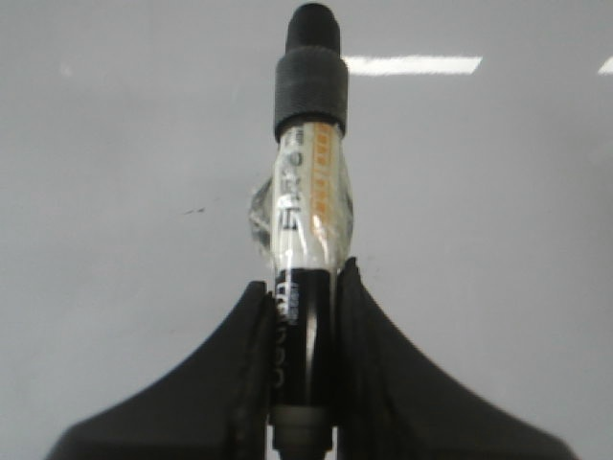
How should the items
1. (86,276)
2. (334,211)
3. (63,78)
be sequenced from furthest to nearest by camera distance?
(86,276), (63,78), (334,211)

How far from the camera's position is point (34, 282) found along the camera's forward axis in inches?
9.26

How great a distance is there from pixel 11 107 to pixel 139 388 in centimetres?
15.2

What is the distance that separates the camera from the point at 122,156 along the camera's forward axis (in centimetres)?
22.4

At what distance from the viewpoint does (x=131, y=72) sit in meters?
0.216

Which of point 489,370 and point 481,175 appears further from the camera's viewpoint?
point 489,370

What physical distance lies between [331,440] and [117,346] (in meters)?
0.178

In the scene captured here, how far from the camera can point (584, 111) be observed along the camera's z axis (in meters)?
0.229

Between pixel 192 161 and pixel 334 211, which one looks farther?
pixel 192 161

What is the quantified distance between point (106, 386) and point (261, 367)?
0.648ft

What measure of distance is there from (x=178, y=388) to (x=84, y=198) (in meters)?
0.182

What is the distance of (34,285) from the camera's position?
9.27 inches

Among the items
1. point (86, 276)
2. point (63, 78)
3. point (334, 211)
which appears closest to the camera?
point (334, 211)

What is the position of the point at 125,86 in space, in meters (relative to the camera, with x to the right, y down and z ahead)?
(-0.083, -0.056, 0.217)

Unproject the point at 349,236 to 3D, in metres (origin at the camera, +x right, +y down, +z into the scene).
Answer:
(0.011, 0.007, 0.121)

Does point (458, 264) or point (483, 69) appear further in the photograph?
point (458, 264)

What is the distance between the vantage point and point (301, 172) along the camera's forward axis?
0.382ft

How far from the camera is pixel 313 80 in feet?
0.404

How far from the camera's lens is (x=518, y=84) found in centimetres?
22.5

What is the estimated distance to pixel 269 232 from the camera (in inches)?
4.72

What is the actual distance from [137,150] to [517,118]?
0.183 metres

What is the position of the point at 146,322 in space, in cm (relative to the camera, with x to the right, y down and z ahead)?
(-8.3, 5.8, 24.3)

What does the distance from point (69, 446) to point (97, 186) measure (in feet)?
0.628
